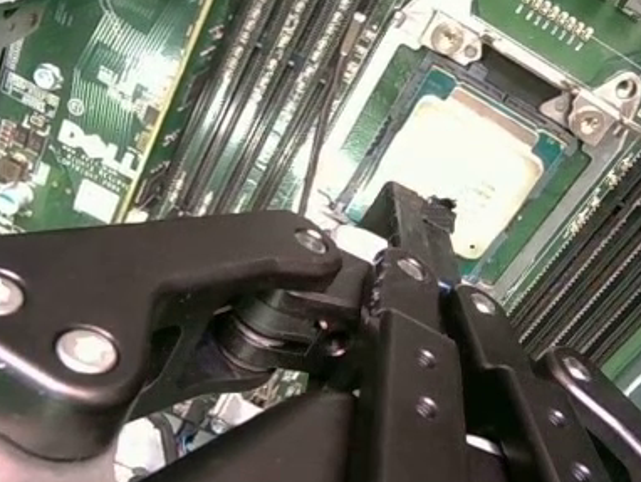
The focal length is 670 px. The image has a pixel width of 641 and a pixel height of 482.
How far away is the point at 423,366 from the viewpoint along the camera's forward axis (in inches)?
3.65

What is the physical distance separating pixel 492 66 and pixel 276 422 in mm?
135

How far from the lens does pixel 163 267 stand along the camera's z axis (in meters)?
0.089

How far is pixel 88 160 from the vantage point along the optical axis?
8.60 inches

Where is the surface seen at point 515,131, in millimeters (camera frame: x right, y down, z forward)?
(55, -31, 185)

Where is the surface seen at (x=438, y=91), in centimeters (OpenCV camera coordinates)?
(3.3, -4.2, 18.5)

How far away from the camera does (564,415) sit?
9.6 cm

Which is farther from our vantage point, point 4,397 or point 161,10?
point 161,10

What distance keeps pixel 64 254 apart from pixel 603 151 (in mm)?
159

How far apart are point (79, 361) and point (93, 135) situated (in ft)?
0.522

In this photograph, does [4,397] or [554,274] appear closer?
[4,397]

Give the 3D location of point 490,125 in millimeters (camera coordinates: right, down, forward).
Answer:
(48, -33, 185)

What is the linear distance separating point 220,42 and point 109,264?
4.53 inches

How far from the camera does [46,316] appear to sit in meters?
0.072

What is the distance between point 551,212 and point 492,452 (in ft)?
0.407

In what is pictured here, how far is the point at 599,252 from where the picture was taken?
0.671 ft

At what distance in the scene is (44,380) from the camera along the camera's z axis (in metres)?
0.066

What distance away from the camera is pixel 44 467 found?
68 millimetres

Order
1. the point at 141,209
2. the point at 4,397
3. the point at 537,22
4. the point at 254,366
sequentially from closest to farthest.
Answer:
1. the point at 4,397
2. the point at 254,366
3. the point at 537,22
4. the point at 141,209

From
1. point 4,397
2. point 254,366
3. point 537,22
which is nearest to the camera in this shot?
point 4,397

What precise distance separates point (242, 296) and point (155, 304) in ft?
0.077

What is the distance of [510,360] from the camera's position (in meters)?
0.109

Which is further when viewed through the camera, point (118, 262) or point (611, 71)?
point (611, 71)
